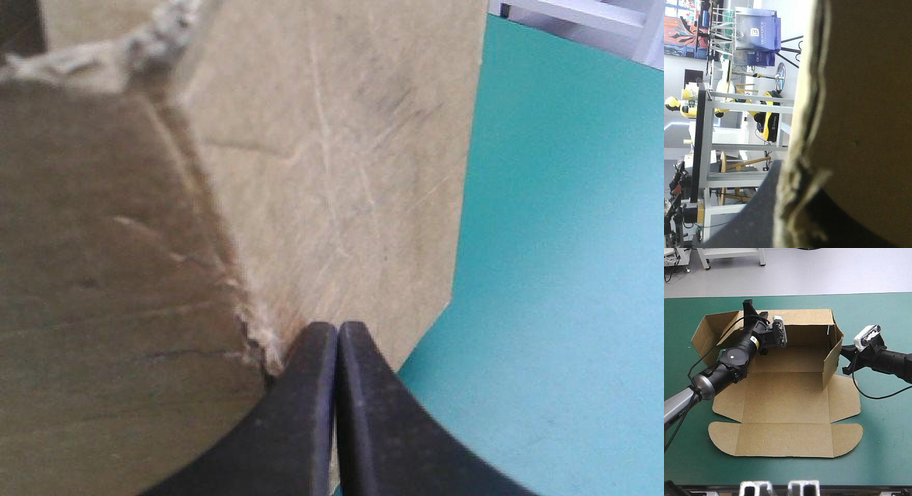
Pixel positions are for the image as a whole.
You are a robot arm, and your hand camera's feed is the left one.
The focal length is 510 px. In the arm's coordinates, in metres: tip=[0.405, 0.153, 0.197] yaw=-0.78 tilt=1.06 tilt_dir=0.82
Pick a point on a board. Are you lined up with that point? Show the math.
Board: at (342, 156)
Going straight down, the gripper lands at: (347, 493)
Offset right in the picture ≈ 0.002 m
Offset up in the picture ≈ 0.033 m
Picture right, in the arm's axes = (cos(yaw), sin(yaw)) = (cos(-0.78), sin(-0.78)) = (0.711, -0.703)
Picture up, in the arm's axes = (-sin(yaw), cos(yaw)) = (0.703, 0.711)
Move = offset right × picture right + offset up × picture up = 0.002 × (0.711, -0.703) + 0.033 × (0.703, 0.711) = (0.025, 0.022) m
New position = tip + move = (0.405, 0.153) + (0.025, 0.022) = (0.430, 0.175) m
Length of the move = √(0.025² + 0.022²) = 0.033 m
Lined up (within 0.02 m)? 0.033 ≥ 0.02, so no
